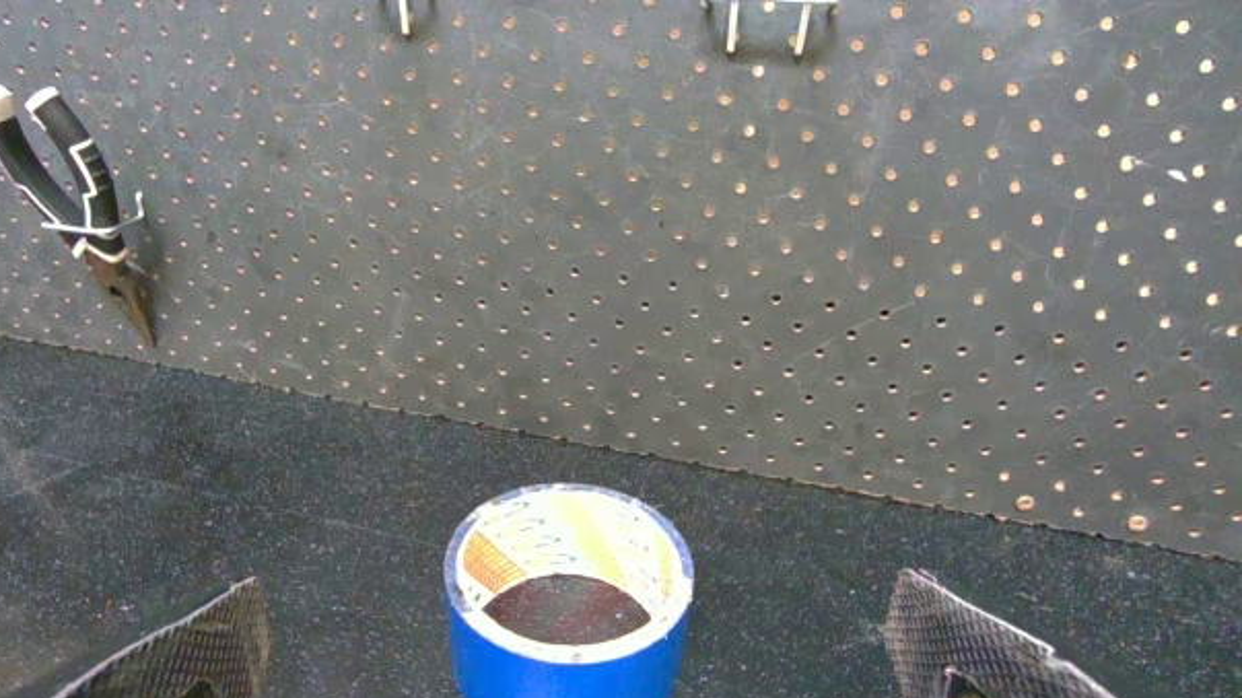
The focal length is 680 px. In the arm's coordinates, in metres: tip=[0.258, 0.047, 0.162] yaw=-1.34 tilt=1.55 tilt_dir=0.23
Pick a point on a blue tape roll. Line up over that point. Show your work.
Blue tape roll: at (567, 616)
Where the gripper would land: below the image
Error right in the image ≈ 0.000 m
Error up in the image ≈ 0.130 m
Image right, in the arm's axes = (cos(yaw), sin(yaw)) = (cos(-1.34), sin(-1.34)) = (0.229, -0.973)
Image up, in the arm's axes = (-sin(yaw), cos(yaw)) = (0.973, 0.229)
Move = error right × image right + error up × image up = 0.000 × (0.229, -0.973) + 0.130 × (0.973, 0.229) = (0.126, 0.030) m
Target = tip + move = (0.258, 0.047) + (0.126, 0.030) = (0.384, 0.077) m
Distance to move = √(0.126² + 0.030²) = 0.130 m
Lined up to begin with (within 0.02 m)? 0.130 ≥ 0.02, so no
